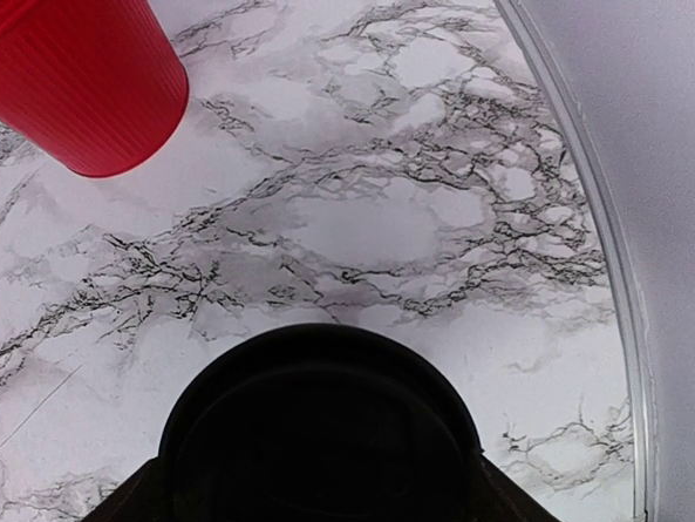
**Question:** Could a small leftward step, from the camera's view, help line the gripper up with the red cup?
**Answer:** yes

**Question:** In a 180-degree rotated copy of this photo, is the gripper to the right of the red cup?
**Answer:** no

